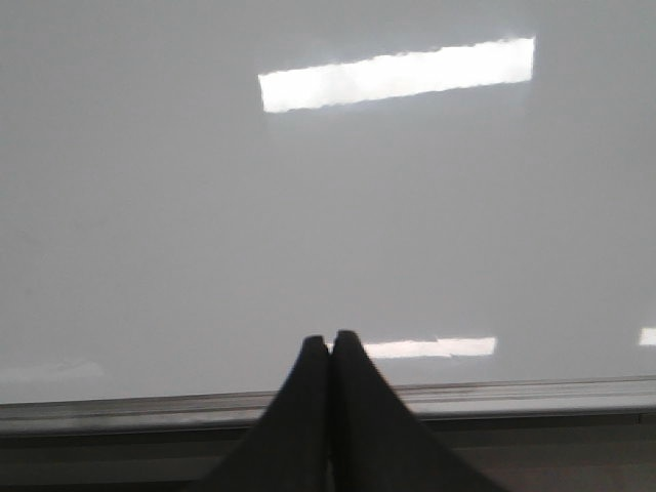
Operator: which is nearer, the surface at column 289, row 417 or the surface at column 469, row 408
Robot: the surface at column 289, row 417
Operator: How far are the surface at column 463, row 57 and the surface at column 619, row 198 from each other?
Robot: roughly 142 millimetres
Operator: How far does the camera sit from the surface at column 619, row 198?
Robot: roughly 335 millimetres
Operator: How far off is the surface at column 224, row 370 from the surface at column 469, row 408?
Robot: roughly 158 millimetres
